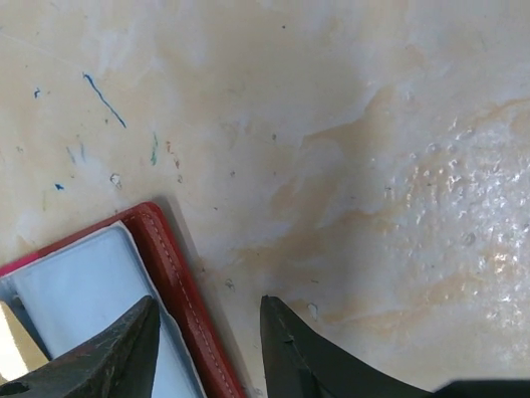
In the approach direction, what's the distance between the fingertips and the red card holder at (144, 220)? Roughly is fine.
Approximately 1 in
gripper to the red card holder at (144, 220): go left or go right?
Left
